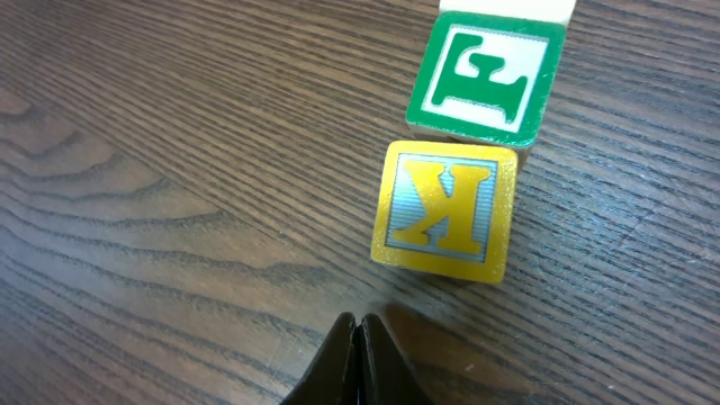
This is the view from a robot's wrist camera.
How far from the camera would you say point (241, 27) is? [metres]

Roughly 0.15 m.

Point (509, 299) and point (392, 81): which of them is farther from the lens?

Point (392, 81).

which is deeper point (556, 385) or point (29, 356)

Point (29, 356).

